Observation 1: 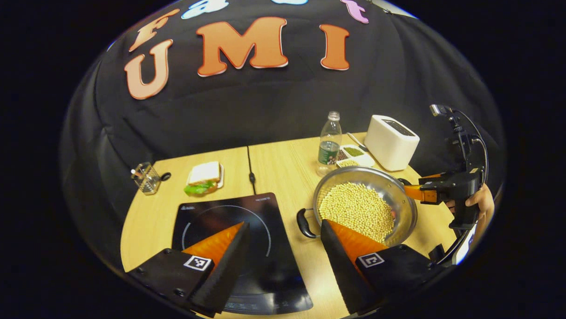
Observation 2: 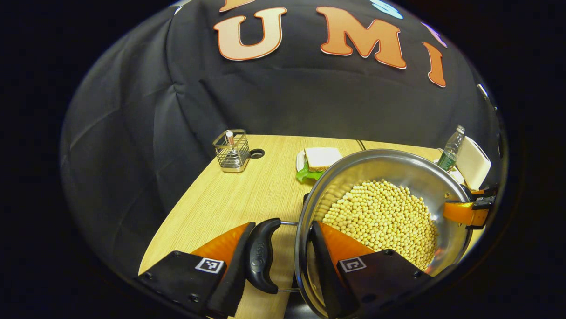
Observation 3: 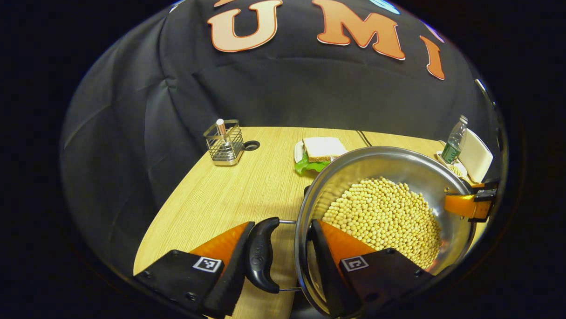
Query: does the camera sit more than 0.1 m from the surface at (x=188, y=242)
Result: yes
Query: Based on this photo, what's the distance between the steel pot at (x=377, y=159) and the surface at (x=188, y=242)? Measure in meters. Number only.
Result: 0.385
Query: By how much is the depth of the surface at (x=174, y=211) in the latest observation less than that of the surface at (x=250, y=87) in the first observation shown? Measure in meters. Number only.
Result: 0.190
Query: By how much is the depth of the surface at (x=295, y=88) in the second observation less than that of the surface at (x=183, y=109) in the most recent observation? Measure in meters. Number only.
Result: 0.098
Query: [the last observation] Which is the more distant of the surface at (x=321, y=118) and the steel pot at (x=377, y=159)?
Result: surface at (x=321, y=118)
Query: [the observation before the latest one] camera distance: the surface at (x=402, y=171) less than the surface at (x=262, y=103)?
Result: yes
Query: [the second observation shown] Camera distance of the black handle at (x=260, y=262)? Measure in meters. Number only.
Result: 0.083
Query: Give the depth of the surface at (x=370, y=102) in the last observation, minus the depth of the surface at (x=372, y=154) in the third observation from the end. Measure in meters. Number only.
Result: -0.088
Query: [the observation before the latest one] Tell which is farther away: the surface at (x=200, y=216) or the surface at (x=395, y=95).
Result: surface at (x=395, y=95)
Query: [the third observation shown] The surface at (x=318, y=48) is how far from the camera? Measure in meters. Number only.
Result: 0.359
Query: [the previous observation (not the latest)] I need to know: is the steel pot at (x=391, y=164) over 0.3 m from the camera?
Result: no
